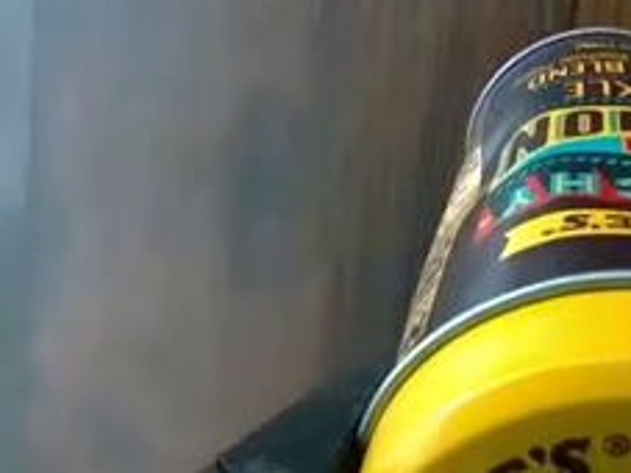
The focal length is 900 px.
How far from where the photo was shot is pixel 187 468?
23.7 cm

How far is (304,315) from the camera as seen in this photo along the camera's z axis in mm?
212

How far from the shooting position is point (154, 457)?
0.24m

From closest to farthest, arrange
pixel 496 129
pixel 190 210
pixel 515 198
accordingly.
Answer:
pixel 515 198 → pixel 496 129 → pixel 190 210

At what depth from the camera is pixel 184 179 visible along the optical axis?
228 millimetres

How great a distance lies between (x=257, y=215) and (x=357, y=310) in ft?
0.11

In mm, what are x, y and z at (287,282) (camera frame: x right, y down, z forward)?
(-5, 10, 214)

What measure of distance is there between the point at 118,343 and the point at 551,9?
5.49 inches

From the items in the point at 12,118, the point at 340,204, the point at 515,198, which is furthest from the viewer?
the point at 12,118

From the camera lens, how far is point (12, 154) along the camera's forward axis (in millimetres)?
1702

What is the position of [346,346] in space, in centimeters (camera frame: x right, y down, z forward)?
(0.8, 2.5, 20.6)

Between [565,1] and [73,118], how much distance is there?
132 mm

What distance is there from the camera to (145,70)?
9.08 inches

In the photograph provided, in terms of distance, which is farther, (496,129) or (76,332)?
(76,332)

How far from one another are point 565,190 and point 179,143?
0.503 feet

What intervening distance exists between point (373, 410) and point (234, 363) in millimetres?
151

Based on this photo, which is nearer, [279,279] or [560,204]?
[560,204]

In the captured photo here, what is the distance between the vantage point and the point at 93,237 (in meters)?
0.25

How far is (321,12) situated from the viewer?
0.20 metres

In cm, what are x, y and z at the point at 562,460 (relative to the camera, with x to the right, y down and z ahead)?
(1.7, 1.6, 6.2)

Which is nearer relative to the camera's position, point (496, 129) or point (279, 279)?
point (496, 129)

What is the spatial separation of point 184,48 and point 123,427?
0.10 meters

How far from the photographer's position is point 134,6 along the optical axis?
0.23 m
